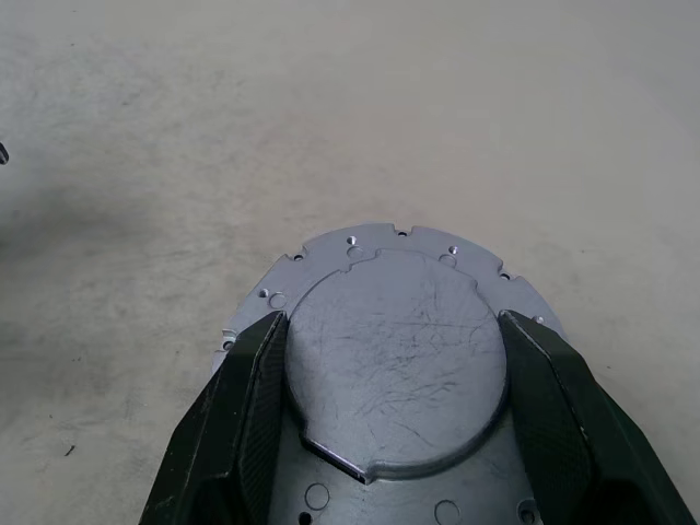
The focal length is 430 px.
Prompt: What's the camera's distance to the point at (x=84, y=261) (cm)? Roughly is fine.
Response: 15 cm

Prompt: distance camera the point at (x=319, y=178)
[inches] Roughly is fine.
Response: 7 in

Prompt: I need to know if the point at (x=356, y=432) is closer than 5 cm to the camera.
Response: no

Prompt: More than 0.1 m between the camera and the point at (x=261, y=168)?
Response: yes

